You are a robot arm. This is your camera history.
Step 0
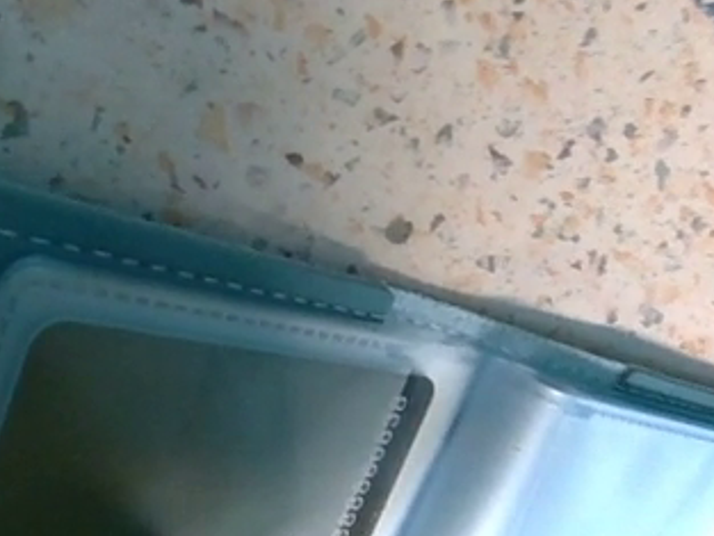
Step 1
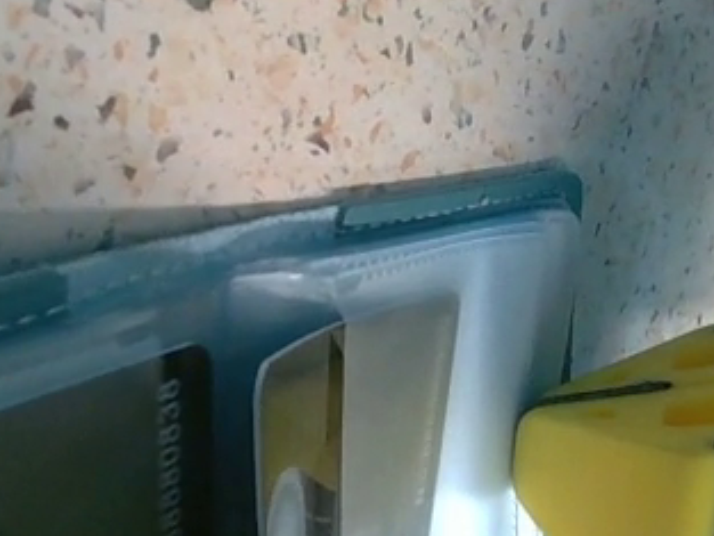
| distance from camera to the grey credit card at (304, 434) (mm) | 110 |
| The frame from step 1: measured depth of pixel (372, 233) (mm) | 117 |
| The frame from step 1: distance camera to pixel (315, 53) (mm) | 105 |
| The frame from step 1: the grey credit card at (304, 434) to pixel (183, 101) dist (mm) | 44 |
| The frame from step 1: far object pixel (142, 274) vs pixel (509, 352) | pixel (509, 352) |
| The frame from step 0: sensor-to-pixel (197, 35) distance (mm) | 85 |
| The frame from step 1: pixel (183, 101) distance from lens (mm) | 92 |
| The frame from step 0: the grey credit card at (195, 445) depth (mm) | 88 |
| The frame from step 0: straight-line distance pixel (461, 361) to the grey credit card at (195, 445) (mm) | 38 |
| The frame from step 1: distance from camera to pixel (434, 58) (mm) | 122 |
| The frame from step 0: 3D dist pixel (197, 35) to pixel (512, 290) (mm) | 55 |
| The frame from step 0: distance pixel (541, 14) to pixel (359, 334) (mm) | 43 |
